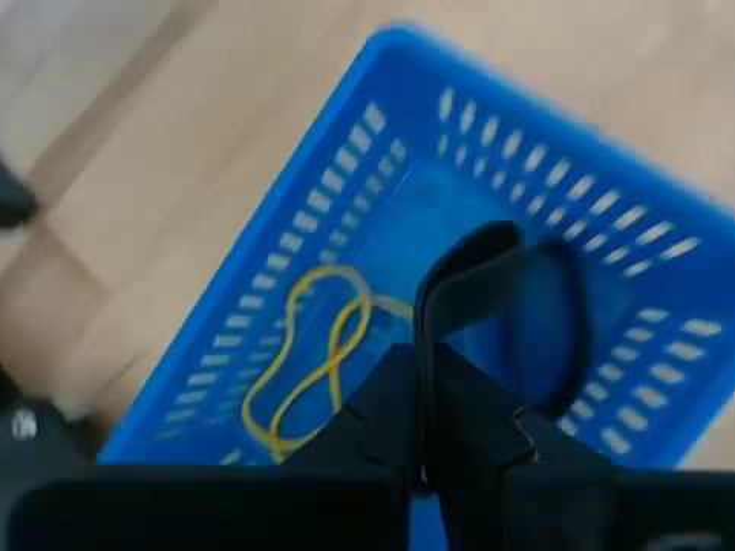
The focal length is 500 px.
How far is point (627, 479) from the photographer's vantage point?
0.115ft

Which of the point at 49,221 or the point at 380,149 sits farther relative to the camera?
the point at 49,221

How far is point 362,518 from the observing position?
3.5cm

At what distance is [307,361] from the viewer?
17.6cm

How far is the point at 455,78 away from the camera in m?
0.119

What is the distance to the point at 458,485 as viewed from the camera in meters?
0.076

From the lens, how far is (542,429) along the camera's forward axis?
0.067m

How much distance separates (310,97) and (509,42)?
7.3 cm

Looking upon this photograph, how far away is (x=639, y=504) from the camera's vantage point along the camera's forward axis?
3.5cm

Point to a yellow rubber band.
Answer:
[313, 360]

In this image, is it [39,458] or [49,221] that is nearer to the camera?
[39,458]

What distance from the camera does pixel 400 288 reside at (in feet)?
0.565

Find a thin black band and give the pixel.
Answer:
(496, 283)

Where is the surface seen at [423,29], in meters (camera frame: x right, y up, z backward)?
(0.020, 0.088, -0.177)

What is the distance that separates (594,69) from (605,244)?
0.064m

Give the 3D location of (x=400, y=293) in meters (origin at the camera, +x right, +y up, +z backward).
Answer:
(0.011, -0.006, -0.172)

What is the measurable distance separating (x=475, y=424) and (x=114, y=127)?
19.6 centimetres

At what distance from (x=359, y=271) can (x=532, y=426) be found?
0.368 feet

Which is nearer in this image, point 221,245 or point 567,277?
point 567,277
